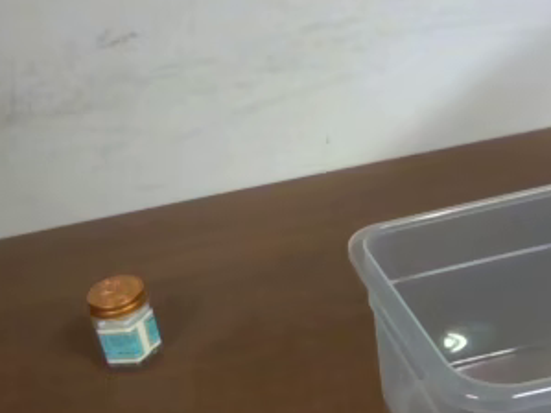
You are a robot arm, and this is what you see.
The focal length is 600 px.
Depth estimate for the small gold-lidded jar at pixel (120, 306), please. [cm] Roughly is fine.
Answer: 39
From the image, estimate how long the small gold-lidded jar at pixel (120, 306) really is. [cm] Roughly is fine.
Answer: 6
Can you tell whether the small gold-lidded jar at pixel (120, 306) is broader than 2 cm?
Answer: yes
